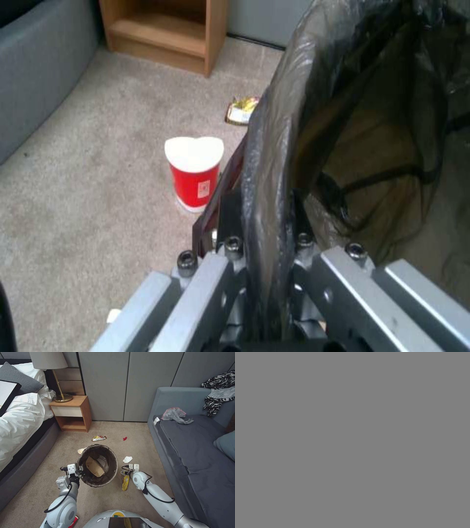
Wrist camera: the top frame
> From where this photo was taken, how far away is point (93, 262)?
0.473 metres
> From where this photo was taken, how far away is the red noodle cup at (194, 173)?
0.494 metres
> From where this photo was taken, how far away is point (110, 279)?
0.461 metres
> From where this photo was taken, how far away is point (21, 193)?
0.525 metres
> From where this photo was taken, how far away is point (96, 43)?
0.832 metres
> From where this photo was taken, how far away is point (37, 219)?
0.498 metres
